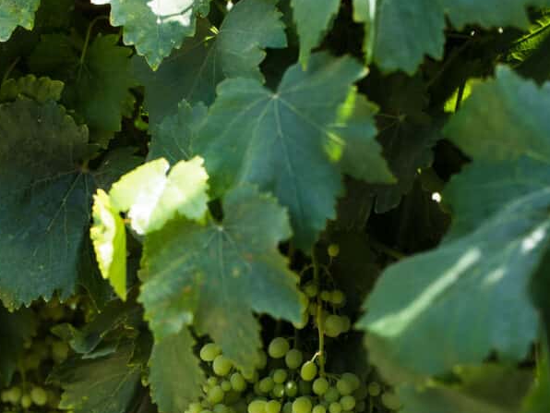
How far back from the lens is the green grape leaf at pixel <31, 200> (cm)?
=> 92.2 centimetres.
